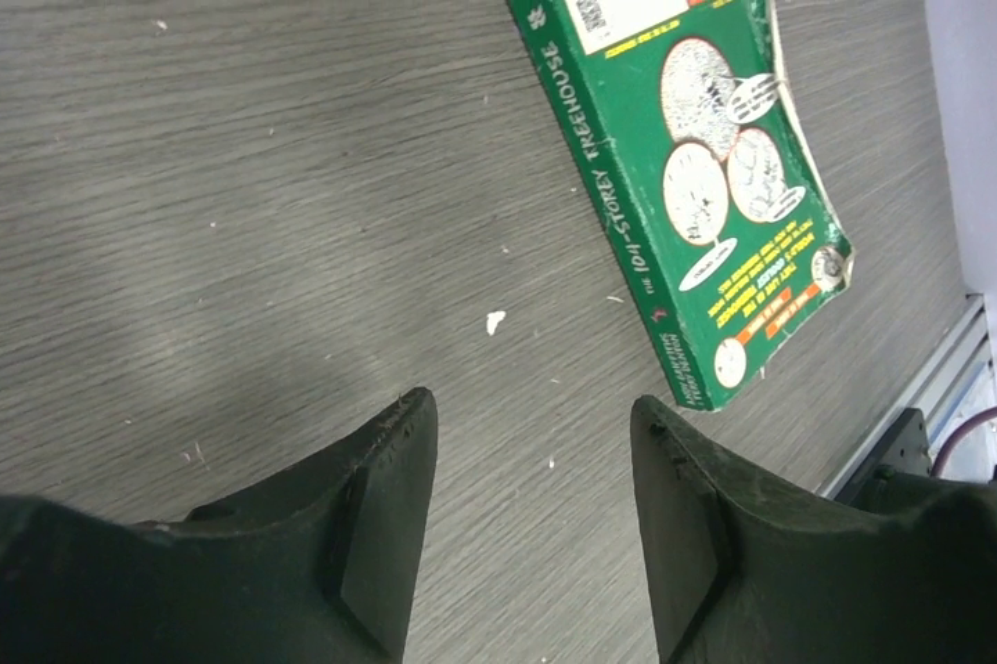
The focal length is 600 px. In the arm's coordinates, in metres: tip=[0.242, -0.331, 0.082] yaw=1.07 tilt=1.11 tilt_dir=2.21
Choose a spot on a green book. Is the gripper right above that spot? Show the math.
Green book: pixel (661, 72)
Where the gripper would land: (407, 401)
Gap right in the image ≈ 0.095 m
Gap up in the image ≈ 0.133 m
Image right, in the arm's axes = (cos(yaw), sin(yaw)) = (cos(1.07), sin(1.07)) = (0.480, 0.877)
Image up, in the arm's axes = (-sin(yaw), cos(yaw)) = (-0.877, 0.480)
Move = gap right · image right + gap up · image up = 0.095 · (0.480, 0.877) + 0.133 · (-0.877, 0.480) = (-0.071, 0.147) m
Goal = tip + move = (0.242, -0.331) + (-0.071, 0.147) = (0.171, -0.184) m
Length of the move = √((-0.071)² + 0.147²) = 0.163 m
Lined up (within 0.02 m)? 0.163 ≥ 0.02, so no
